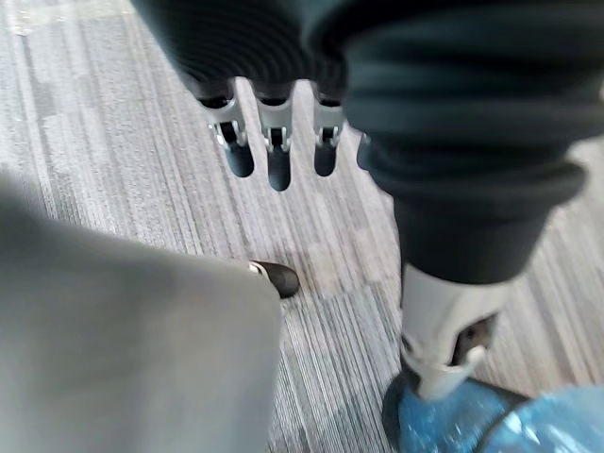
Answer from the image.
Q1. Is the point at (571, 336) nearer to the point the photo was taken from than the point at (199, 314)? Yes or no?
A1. no

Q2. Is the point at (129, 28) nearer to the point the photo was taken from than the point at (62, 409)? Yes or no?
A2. no

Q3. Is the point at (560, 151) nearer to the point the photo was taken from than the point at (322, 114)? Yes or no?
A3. yes

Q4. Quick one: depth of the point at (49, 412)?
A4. 13.0 centimetres

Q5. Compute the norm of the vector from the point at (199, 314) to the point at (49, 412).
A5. 7.6 centimetres

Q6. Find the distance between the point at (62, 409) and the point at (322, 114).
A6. 18.4 centimetres

